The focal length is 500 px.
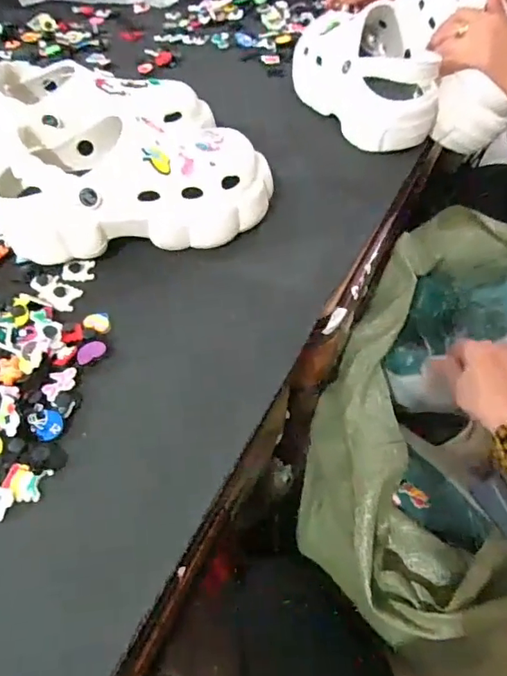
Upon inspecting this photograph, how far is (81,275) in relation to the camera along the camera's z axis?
47.7 centimetres

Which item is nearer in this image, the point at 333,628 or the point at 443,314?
the point at 333,628

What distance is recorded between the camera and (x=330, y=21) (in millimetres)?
694

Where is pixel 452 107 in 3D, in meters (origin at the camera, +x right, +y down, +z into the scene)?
(0.240, -0.278, 0.631)

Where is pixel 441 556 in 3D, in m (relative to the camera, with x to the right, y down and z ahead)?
(0.189, 0.221, 0.504)

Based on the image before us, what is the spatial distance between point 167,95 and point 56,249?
0.236m

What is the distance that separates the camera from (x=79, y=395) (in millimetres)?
389

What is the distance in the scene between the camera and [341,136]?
25.02 inches

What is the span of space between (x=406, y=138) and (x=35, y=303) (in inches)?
17.82

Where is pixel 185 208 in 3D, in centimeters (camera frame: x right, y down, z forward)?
(-6.4, -12.1, 46.9)

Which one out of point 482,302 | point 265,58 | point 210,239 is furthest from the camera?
point 265,58

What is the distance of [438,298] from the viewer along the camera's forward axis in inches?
25.53

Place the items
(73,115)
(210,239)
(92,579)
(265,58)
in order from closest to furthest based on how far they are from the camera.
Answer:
1. (92,579)
2. (210,239)
3. (73,115)
4. (265,58)

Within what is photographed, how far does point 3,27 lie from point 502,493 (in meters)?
1.048

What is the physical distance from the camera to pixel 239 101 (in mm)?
728

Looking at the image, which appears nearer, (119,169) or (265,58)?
(119,169)

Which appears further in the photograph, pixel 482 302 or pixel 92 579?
pixel 482 302

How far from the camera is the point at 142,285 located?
0.478 m

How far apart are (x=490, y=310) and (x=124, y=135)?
46.5cm

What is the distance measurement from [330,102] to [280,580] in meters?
0.598

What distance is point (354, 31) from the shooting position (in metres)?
0.618

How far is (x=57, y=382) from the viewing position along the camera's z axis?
38.9 cm

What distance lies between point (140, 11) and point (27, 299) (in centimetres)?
76.2
